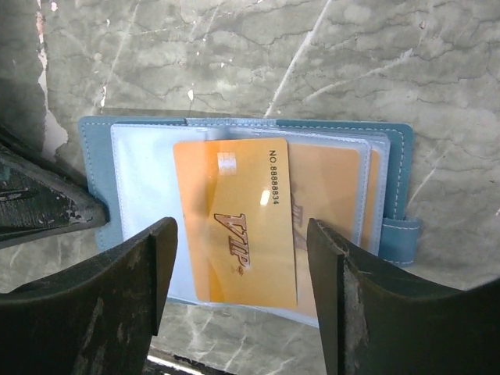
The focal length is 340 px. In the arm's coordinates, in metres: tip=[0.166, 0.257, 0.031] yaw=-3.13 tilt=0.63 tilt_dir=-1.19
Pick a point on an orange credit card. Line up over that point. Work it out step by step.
Orange credit card: pixel (233, 172)
Spot straight below the gripper: (247, 220)
Error right in the image: about -0.006 m
Error up in the image: about 0.023 m
Image right, in the arm's axes = (cos(yaw), sin(yaw)) = (cos(-3.13), sin(-3.13)) = (-1.000, -0.012)
Image up, in the arm's axes = (-sin(yaw), cos(yaw)) = (0.012, -1.000)
Move = error right * image right + error up * image up = -0.006 * (-1.000, -0.012) + 0.023 * (0.012, -1.000) = (0.006, -0.023) m
Target = tip + move = (0.166, 0.257) + (0.006, -0.023) = (0.172, 0.234) m
Distance to move = sqrt(0.006^2 + (-0.023)^2) = 0.024 m
Already lined up (within 0.02 m)? 0.024 >= 0.02, so no
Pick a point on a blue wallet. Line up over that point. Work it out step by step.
Blue wallet: pixel (401, 226)
Spot straight below the gripper: (247, 220)
Error right in the image: about 0.069 m
Error up in the image: about 0.000 m
Image right, in the arm's axes = (cos(yaw), sin(yaw)) = (cos(-3.13), sin(-3.13)) = (-1.000, -0.012)
Image up, in the arm's axes = (-sin(yaw), cos(yaw)) = (0.012, -1.000)
Move = error right * image right + error up * image up = 0.069 * (-1.000, -0.012) + 0.000 * (0.012, -1.000) = (-0.069, -0.001) m
Target = tip + move = (0.166, 0.257) + (-0.069, -0.001) = (0.097, 0.256) m
Distance to move = sqrt((-0.069)^2 + (-0.001)^2) = 0.069 m
Already lined up (within 0.02 m)? 0.069 >= 0.02, so no
